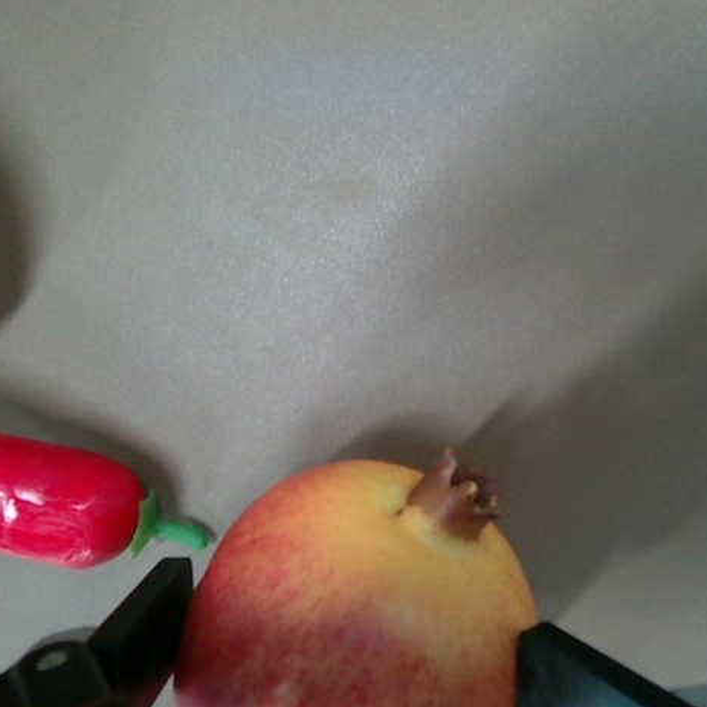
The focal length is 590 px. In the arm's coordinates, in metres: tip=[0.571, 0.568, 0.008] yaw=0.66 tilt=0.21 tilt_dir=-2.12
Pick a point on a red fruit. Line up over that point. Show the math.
Red fruit: pixel (358, 599)
Spot straight below the gripper: (387, 549)
Error right in the image ≈ 0.009 m (measured parallel to the ground, though from here the point appears left of the landing spot)
Error up in the image ≈ 0.022 m (measured parallel to the ground, though from here the point appears below the landing spot)
Image right, in the arm's axes = (cos(yaw), sin(yaw)) = (cos(0.66), sin(0.66)) = (0.790, 0.613)
Image up, in the arm's axes = (-sin(yaw), cos(yaw)) = (-0.613, 0.790)
Move = error right · image right + error up · image up = 0.009 · (0.790, 0.613) + 0.022 · (-0.613, 0.790) = (-0.006, 0.023) m
New position = tip + move = (0.571, 0.568) + (-0.006, 0.023) = (0.565, 0.591) m
Distance to move = √((-0.006)² + 0.023²) = 0.024 m
Lined up to begin with (within 0.02 m)? 0.024 ≥ 0.02, so no
